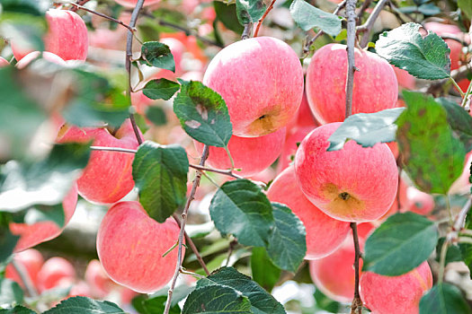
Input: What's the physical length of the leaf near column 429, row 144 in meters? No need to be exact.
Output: 0.07 meters.
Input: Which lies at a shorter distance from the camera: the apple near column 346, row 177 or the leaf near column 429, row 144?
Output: The leaf.
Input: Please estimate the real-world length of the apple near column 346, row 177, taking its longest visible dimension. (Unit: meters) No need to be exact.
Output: 0.09 meters.
